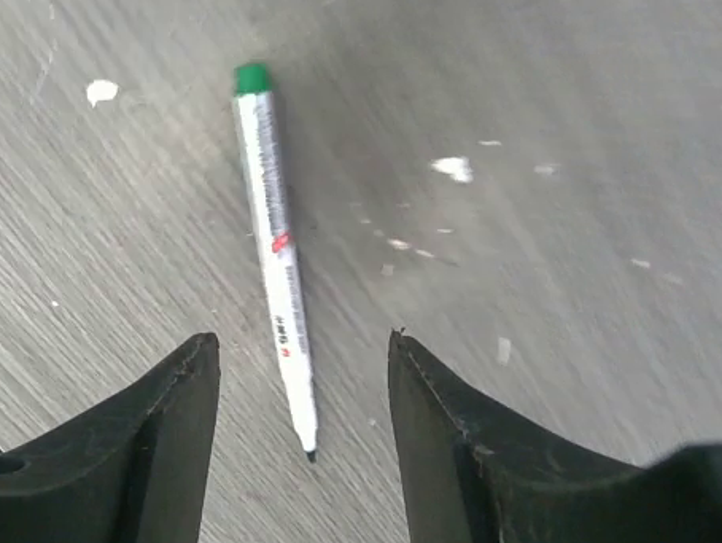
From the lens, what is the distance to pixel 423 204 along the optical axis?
0.634ft

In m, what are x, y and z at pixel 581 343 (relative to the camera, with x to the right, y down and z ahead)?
(0.072, 0.024, 0.213)

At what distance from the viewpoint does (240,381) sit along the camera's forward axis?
8.40 inches

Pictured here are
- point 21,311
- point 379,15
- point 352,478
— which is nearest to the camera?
point 379,15

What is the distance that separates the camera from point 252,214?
0.189 meters

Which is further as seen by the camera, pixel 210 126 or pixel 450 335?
pixel 450 335

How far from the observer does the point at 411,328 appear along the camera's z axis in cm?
20.9

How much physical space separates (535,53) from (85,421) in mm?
152

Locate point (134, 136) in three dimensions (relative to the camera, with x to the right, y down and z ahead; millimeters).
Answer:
(-68, -41, 182)

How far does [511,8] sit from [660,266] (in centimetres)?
9.3

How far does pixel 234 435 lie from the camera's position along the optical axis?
0.221 meters

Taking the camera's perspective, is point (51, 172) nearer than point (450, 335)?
Yes

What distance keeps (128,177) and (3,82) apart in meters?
0.045

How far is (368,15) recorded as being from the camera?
17.3 cm

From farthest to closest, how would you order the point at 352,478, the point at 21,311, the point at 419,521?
the point at 352,478 > the point at 21,311 > the point at 419,521

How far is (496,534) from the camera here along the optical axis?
65 millimetres

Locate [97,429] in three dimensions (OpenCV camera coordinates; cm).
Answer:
(-3.7, 2.2, 8.5)

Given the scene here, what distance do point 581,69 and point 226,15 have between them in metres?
0.101

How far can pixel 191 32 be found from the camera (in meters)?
0.172

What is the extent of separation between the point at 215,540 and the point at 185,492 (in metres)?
0.147

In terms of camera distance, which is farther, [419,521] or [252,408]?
[252,408]

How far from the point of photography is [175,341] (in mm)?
207

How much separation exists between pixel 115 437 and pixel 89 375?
5.62 inches
